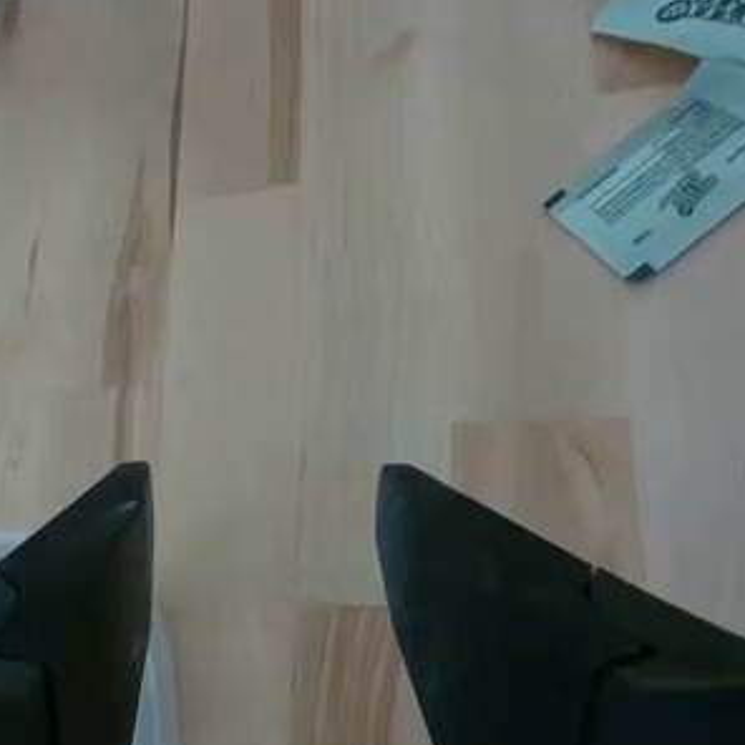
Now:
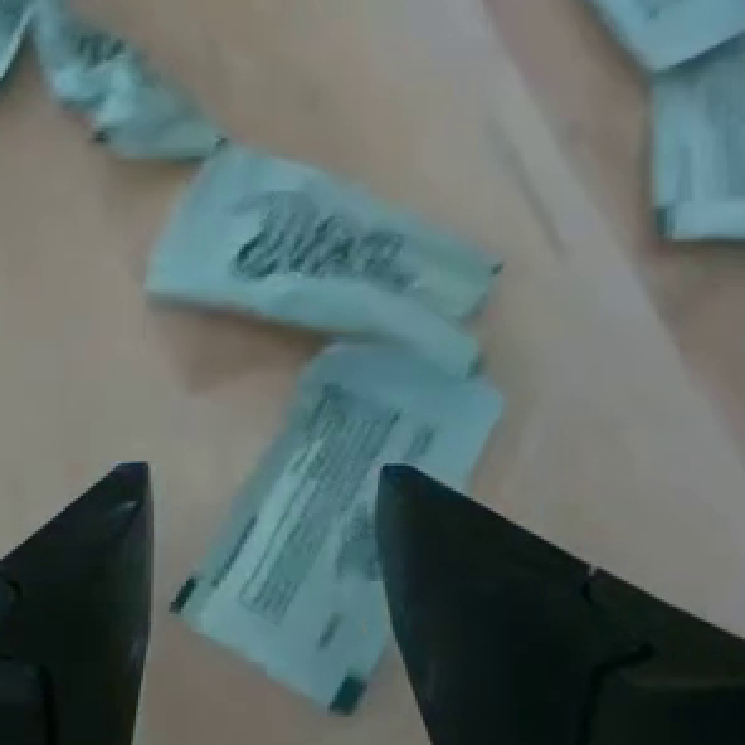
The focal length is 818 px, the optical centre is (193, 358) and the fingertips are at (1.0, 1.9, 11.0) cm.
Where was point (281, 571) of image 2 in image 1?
[623, 197]
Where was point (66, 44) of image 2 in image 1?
out of view
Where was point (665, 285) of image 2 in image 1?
out of view
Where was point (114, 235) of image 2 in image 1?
out of view
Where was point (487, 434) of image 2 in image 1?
out of view
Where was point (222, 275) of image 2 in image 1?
[646, 21]
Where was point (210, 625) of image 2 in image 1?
[567, 218]
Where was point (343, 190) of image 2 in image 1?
out of view
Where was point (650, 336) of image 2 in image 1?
out of view
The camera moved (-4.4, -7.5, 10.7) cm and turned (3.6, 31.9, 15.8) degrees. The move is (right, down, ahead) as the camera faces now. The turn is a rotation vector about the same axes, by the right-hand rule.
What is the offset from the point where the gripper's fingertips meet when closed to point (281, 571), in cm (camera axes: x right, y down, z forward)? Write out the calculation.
Match in image 1: (623, 197)
Lens distortion: small
With the camera's turn undone = (623, 197) rotated by (-3.6, -31.9, -15.8) degrees = (91, 225)
Shift in y = 225 - 571 = -346 px
Pixels from centre = 225 - 358 = -133 px
Depth = (focal length × move down - pixels from centre × move ahead) / shift = (818 × (-7.5) - (-133) × 10.7) / (-346) = (-6135 - (-1423.1)) / (-346) = -4711.9 / (-346) = 13.6 cm
Right of the camera = (x - centre x) × depth / focal length = (281 - 193) × 13.6 / 818 = 1.5 cm
Down from the camera = (y - centre y) × depth / focal length = (571 - 358) × 13.6 / 818 = 3.5 cm
Offset = (right, down, depth) - fingertips = (1.5, 3.5, 13.6) - (1.0, 1.9, 11.0) = (0.5, 1.6, 2.6) cm
Between the fingers? no
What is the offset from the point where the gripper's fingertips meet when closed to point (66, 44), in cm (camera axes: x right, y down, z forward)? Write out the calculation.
Match in image 1: out of view, so can't triangulate
Estimated depth ≈ 15.7 cm
Right of the camera = (x - centre x) × depth / focal length = (66 - 193) × 15.7 / 818 = -2.4 cm
Down from the camera = (y - centre y) × depth / focal length = (44 - 358) × 15.7 / 818 = -6.0 cm
Offset = (right, down, depth) - fingertips = (-2.4, -6.0, 15.7) - (1.0, 1.9, 11.0) = (-3.4, -7.9, 4.7) cm
Between the fingers? no
